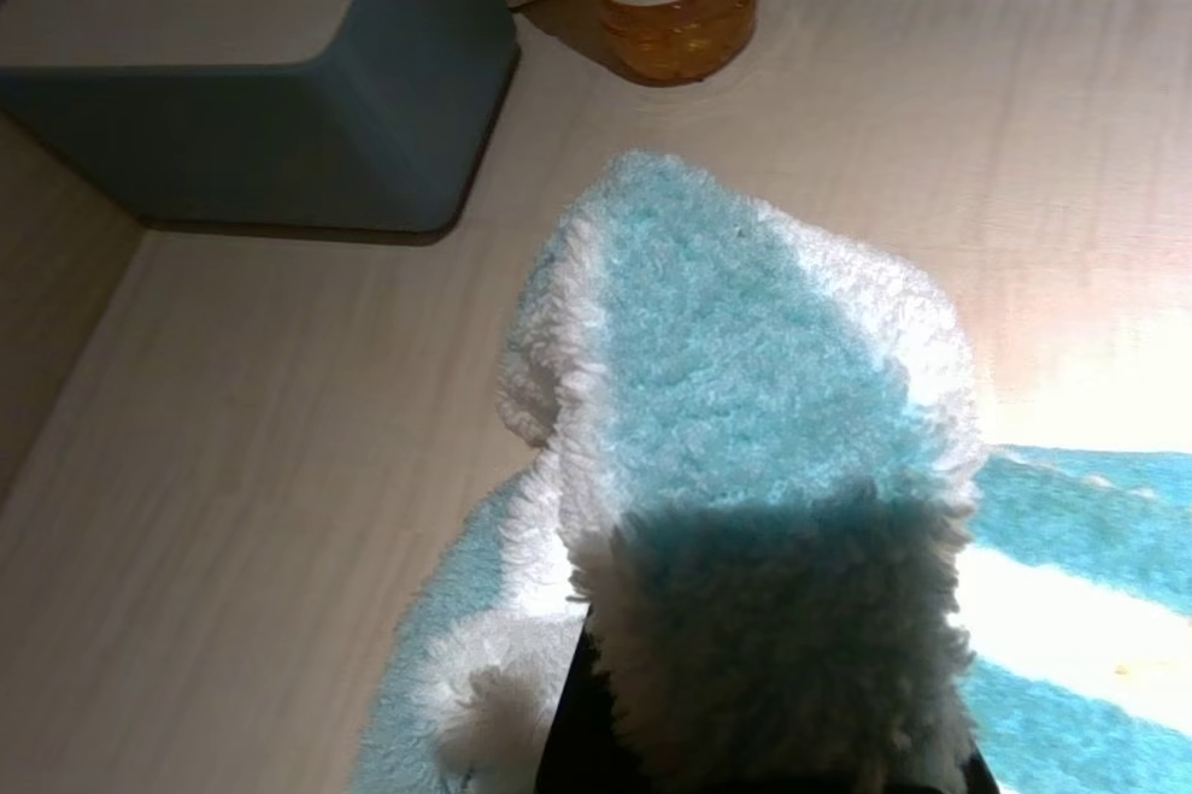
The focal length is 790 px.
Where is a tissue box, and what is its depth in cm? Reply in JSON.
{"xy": [240, 110], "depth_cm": 25.7}
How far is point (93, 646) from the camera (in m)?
0.28
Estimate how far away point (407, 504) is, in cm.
27.2
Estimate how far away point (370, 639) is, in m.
0.26
